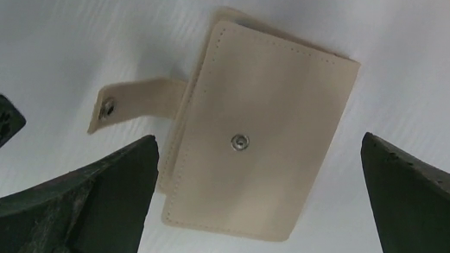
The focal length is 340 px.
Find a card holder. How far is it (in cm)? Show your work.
Position in the image: (256, 113)
Endpoints: (169, 224), (256, 22)
Span in the image = √((256 - 169)² + (224 - 22)²) = 220 px
Real span ≈ 11.4 cm
Distance = focal length · real span / span in the image = 340 · 11.4 / 220 = 17.6 cm
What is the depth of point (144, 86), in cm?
15.9
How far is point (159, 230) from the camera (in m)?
0.19
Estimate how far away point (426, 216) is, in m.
0.09
